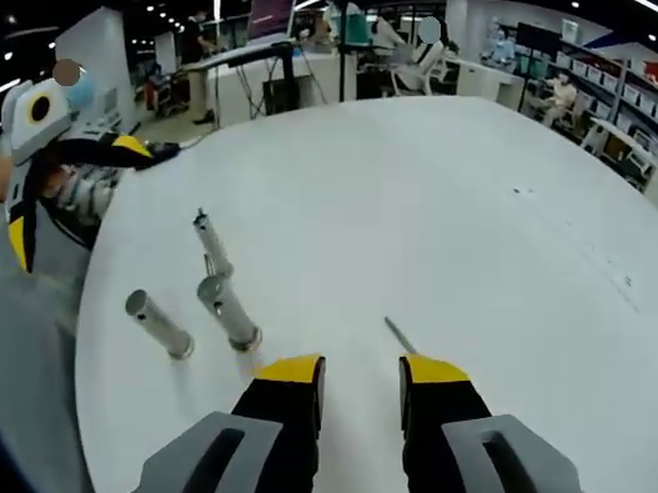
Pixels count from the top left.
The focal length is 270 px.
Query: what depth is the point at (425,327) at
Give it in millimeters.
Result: About 182 millimeters.
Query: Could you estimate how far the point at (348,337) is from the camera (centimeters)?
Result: About 18.2 centimeters.
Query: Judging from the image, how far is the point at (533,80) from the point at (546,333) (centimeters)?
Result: About 457.3 centimeters.
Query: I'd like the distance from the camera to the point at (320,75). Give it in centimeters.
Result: About 173.6 centimeters.
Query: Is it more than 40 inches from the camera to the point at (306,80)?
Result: Yes.
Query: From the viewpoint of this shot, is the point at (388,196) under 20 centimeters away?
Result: No.
